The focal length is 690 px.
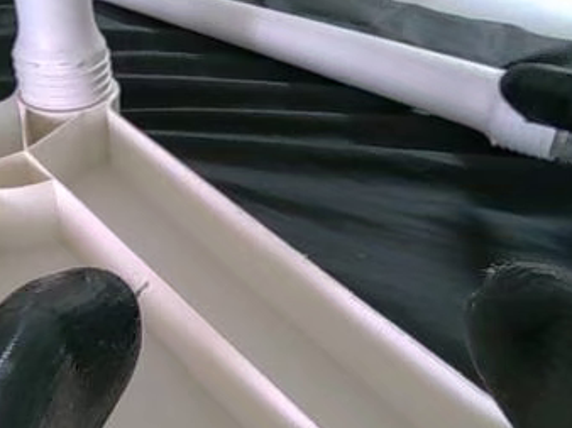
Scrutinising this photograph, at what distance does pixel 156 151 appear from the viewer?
0.35 m

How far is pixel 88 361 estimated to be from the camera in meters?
0.08

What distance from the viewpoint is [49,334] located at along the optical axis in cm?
7.3

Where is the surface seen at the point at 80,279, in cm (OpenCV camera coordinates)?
(-2.7, 0.9, 8.8)

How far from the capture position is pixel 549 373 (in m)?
0.08

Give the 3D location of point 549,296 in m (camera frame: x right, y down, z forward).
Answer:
(0.031, 0.010, 0.084)

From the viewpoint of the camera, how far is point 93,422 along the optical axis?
0.272 ft

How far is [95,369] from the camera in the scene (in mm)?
82

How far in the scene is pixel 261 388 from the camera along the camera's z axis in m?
0.23

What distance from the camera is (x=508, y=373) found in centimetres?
9.0

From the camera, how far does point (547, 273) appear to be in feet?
0.30
